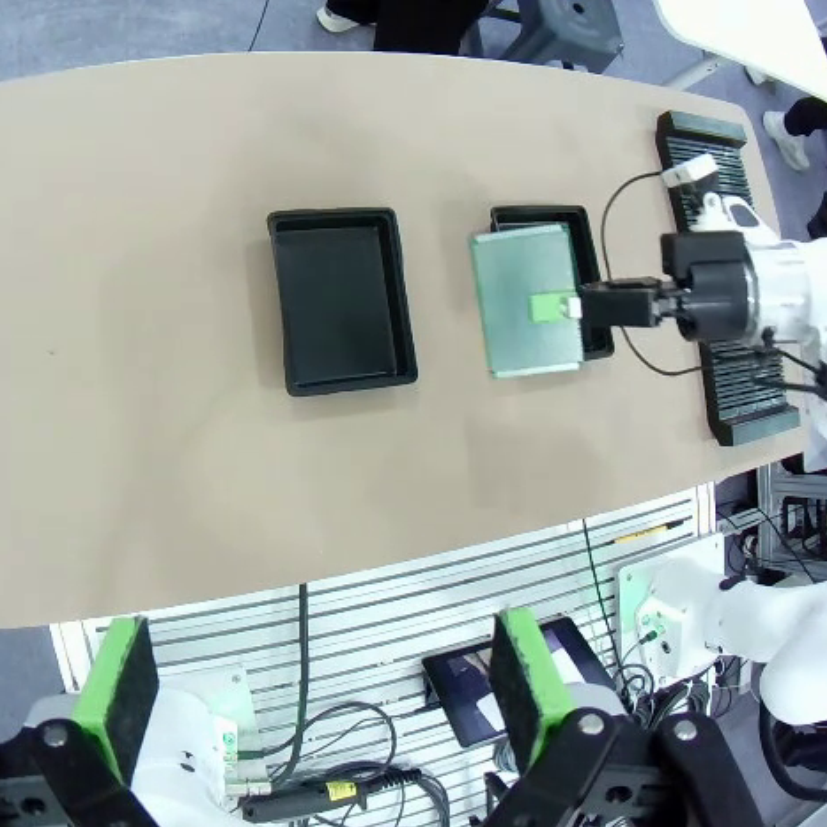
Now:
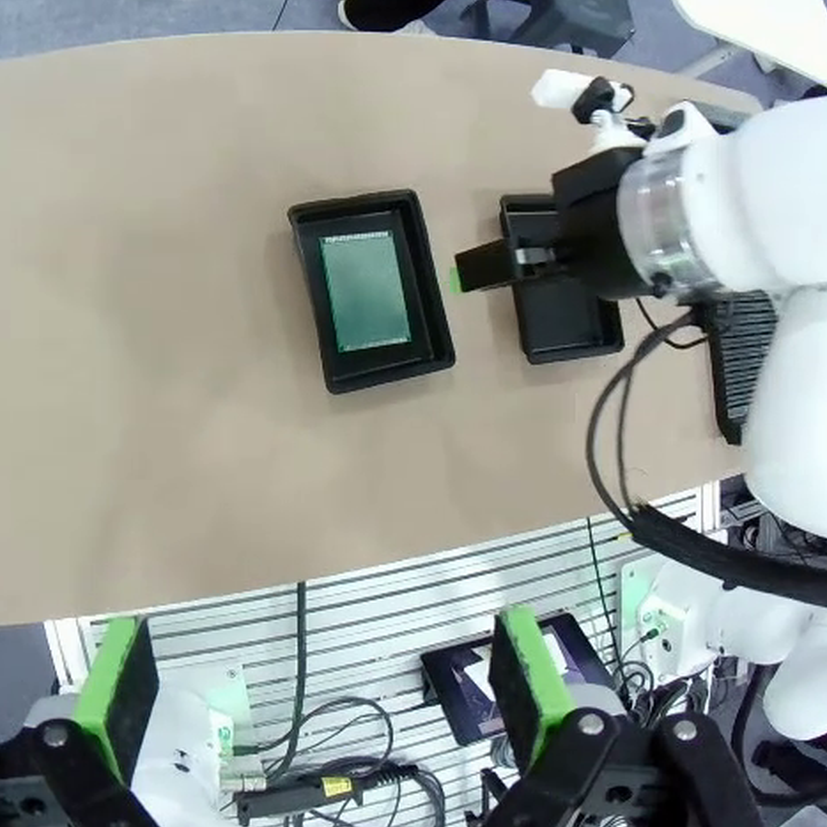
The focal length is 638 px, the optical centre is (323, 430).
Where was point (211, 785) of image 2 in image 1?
[216, 788]
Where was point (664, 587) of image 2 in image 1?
[662, 589]
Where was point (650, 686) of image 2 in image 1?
[651, 688]
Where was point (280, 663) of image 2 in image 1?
[284, 668]
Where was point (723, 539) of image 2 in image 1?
[720, 543]
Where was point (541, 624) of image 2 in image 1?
[540, 627]
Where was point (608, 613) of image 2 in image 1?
[607, 617]
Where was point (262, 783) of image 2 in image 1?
[267, 787]
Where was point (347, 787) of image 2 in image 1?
[352, 791]
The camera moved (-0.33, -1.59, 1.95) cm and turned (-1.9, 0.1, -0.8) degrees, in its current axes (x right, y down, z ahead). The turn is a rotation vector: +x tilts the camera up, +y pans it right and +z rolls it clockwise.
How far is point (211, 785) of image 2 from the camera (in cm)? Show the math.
Match in image 1: (216, 788)
Lens distortion: too large to triangulate
Depth ≈ 61.4 cm
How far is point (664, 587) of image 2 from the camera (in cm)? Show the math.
Match in image 1: (662, 589)
Lens distortion: too large to triangulate
Depth ≈ 88.1 cm
